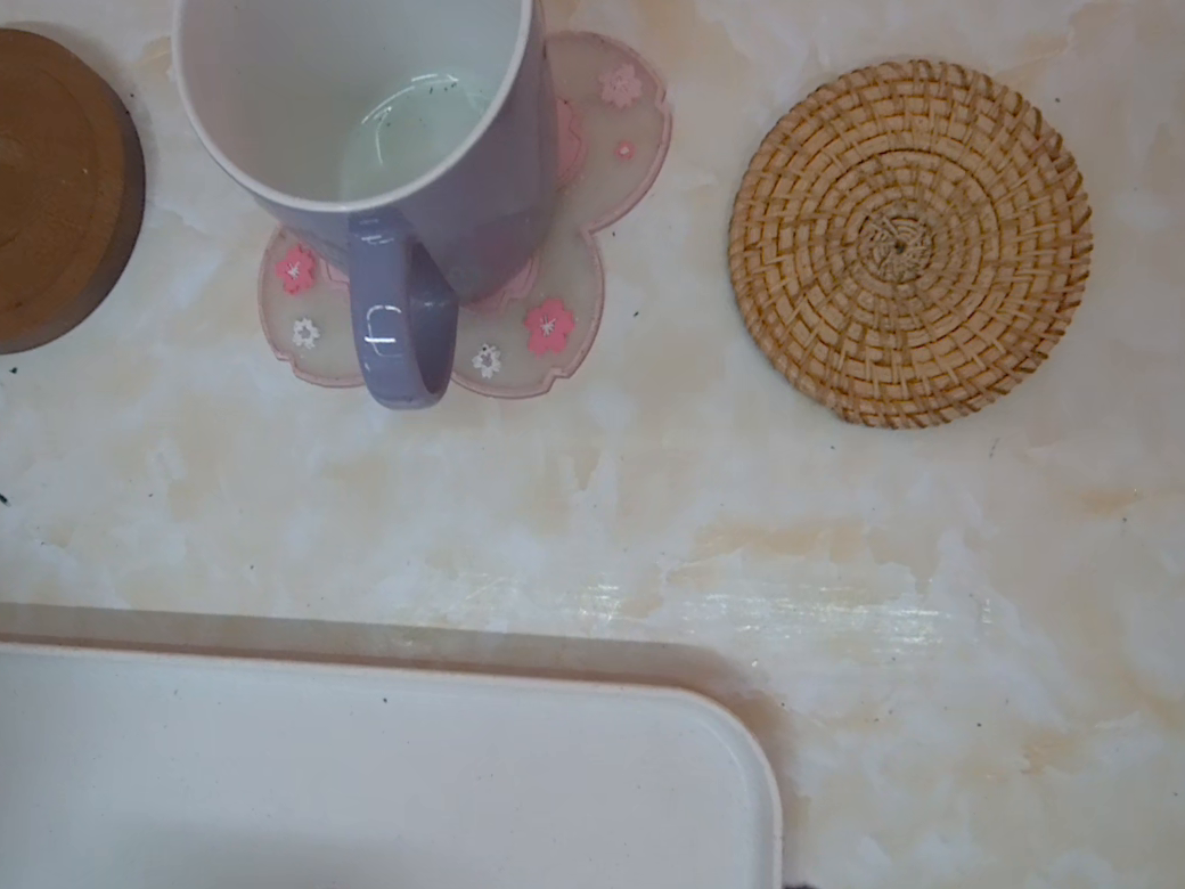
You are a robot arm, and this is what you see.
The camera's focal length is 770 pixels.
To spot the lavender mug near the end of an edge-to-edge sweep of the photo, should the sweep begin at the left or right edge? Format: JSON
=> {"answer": "right"}
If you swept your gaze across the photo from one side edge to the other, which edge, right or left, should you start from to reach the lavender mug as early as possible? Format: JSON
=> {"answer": "left"}
